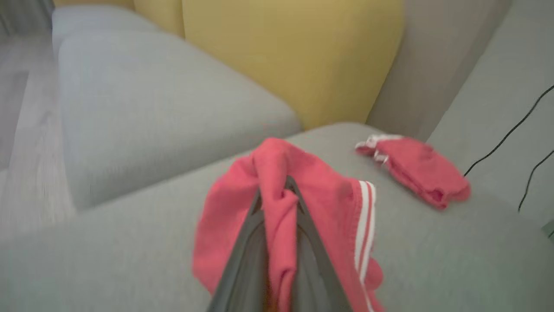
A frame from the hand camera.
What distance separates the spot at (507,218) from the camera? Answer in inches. 14.1 inches
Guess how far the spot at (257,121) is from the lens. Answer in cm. 54.6 centimetres
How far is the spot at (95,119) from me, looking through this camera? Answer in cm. 43.3 centimetres
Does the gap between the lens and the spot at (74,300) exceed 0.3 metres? nope
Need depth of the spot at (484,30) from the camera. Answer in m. 0.549 metres
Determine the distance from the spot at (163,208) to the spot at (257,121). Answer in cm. 33.8 centimetres
